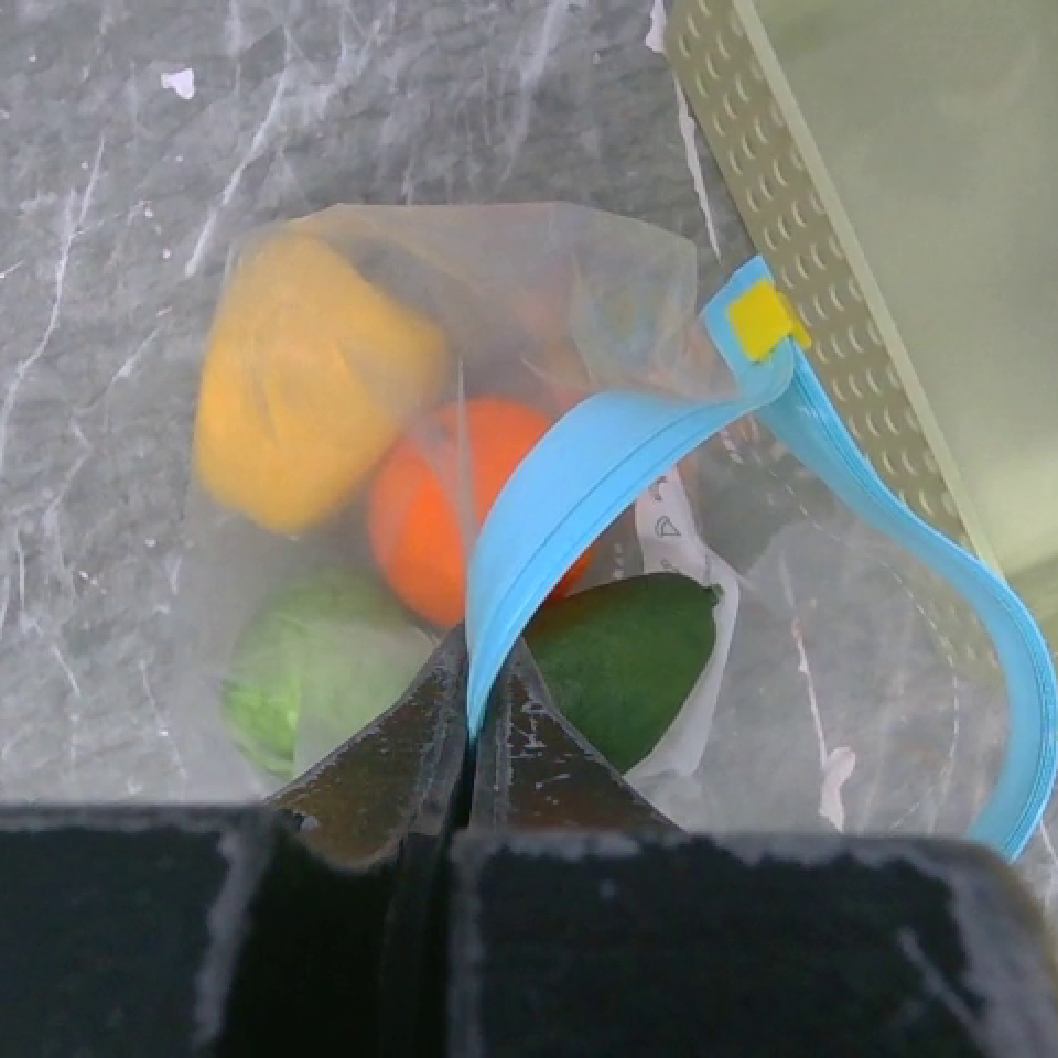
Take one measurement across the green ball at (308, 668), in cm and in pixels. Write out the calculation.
Physical size ≈ 6.4 cm
Opposite edges: (237, 733), (389, 596)
Size in the image = √((389 − 237)² + (733 − 596)²) = 205 px
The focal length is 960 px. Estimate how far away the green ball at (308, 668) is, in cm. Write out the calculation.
Depth = focal length × physical size ÷ size in the image = 960 × 6.4 ÷ 205 = 30.0 cm
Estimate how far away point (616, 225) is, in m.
0.357
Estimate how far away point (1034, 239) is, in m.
0.372
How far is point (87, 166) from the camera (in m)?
0.340
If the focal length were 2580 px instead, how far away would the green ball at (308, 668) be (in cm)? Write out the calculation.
Depth = focal length × physical size ÷ size in the image = 2580 × 6.4 ÷ 205 = 80.5 cm
